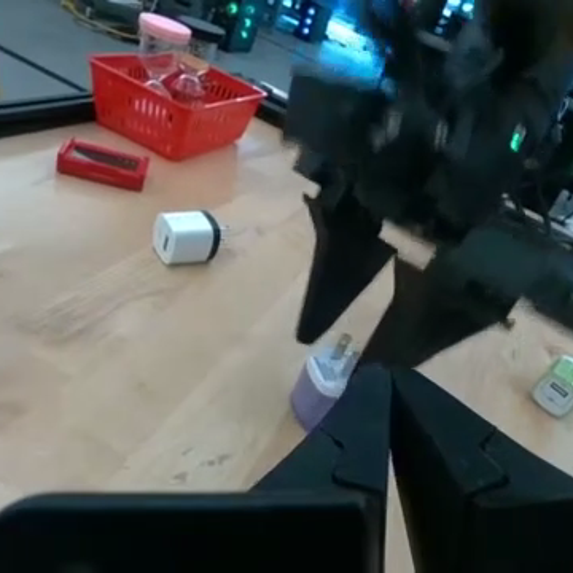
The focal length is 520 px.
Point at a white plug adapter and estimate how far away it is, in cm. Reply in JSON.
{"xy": [187, 229], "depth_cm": 32.8}
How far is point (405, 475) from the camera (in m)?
0.087
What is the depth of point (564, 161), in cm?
91.3
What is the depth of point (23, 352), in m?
0.240
